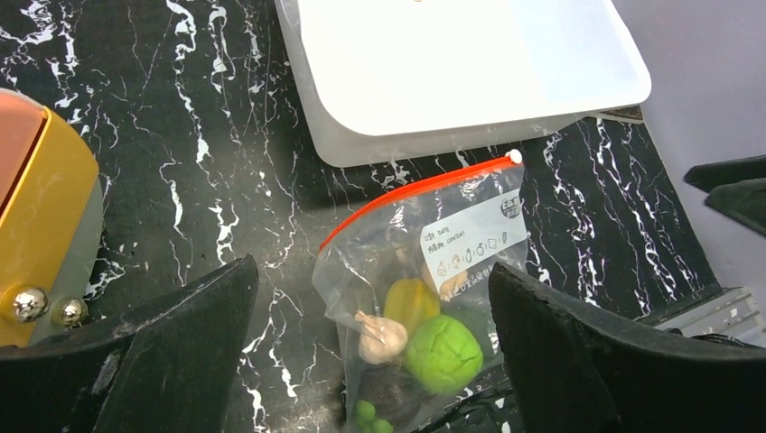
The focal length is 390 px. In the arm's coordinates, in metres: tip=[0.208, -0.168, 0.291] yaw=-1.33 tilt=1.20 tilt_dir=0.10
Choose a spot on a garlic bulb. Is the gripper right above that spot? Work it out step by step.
Garlic bulb: pixel (384, 338)
Where the gripper would land: (283, 314)
Error right in the picture ≈ 0.080 m
Error up in the picture ≈ -0.025 m
Picture right, in the arm's axes = (cos(yaw), sin(yaw)) = (cos(-1.33), sin(-1.33)) = (0.238, -0.971)
Picture up, in the arm's axes = (-sin(yaw), cos(yaw)) = (0.971, 0.238)
Move = error right × picture right + error up × picture up = 0.080 × (0.238, -0.971) + (-0.025) × (0.971, 0.238) = (-0.005, -0.084) m
Goal = tip + move = (0.208, -0.168) + (-0.005, -0.084) = (0.203, -0.252) m
Distance to move = √((-0.005)² + (-0.084)²) = 0.084 m
Lined up (within 0.02 m)? 0.084 ≥ 0.02, so no
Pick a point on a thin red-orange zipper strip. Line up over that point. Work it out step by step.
Thin red-orange zipper strip: pixel (501, 162)
Where the gripper would land: (283, 314)
Error right in the picture ≈ 0.189 m
Error up in the picture ≈ 0.145 m
Picture right, in the arm's axes = (cos(yaw), sin(yaw)) = (cos(-1.33), sin(-1.33)) = (0.238, -0.971)
Picture up, in the arm's axes = (-sin(yaw), cos(yaw)) = (0.971, 0.238)
Move = error right × picture right + error up × picture up = 0.189 × (0.238, -0.971) + 0.145 × (0.971, 0.238) = (0.186, -0.149) m
Goal = tip + move = (0.208, -0.168) + (0.186, -0.149) = (0.394, -0.317) m
Distance to move = √(0.186² + (-0.149)²) = 0.238 m
Lined up already (within 0.02 m)? 0.238 ≥ 0.02, so no
